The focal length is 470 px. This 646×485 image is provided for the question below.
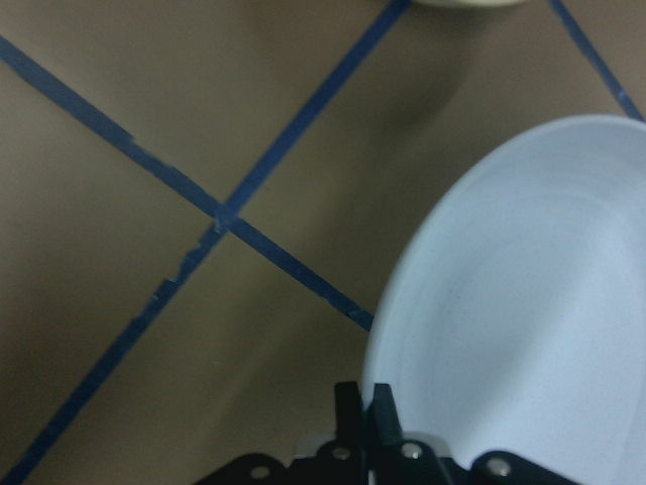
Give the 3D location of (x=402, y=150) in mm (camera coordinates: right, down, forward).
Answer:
(47, -58, 287)

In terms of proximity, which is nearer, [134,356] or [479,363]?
[479,363]

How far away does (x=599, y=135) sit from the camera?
189 mm

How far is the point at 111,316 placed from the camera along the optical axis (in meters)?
0.252

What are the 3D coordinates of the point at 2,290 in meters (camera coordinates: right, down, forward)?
(-0.161, 0.023, 0.233)

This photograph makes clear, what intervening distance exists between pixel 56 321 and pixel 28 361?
0.025m

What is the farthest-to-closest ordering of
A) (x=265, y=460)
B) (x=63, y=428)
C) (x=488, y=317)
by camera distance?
(x=63, y=428), (x=488, y=317), (x=265, y=460)

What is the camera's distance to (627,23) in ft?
1.060

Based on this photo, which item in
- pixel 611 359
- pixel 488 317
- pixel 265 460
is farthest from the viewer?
pixel 611 359

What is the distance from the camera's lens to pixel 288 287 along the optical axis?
0.282m

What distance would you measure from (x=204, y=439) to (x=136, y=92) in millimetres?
201

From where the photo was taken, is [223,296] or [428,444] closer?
[428,444]

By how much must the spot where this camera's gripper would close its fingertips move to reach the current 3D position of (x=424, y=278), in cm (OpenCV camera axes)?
(2.8, -4.3, 3.2)

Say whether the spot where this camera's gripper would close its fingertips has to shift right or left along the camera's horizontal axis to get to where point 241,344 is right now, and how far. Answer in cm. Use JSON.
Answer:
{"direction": "left", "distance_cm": 6.3}

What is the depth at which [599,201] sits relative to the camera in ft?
0.684

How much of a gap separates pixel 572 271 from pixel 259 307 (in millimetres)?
168

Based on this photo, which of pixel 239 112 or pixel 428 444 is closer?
pixel 428 444

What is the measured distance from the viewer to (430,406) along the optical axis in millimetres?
205

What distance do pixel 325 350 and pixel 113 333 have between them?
0.409 feet

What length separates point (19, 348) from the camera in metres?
0.241

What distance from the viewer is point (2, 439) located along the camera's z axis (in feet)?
0.810

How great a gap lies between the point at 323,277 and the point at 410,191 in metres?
0.077

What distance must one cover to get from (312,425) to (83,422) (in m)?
0.136

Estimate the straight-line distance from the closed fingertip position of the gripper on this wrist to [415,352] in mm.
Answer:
48

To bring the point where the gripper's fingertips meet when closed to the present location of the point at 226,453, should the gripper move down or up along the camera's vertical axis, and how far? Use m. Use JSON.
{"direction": "down", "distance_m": 0.072}

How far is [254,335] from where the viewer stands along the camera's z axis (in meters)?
0.281

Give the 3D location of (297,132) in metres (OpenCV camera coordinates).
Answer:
(-0.016, -0.063, 0.264)
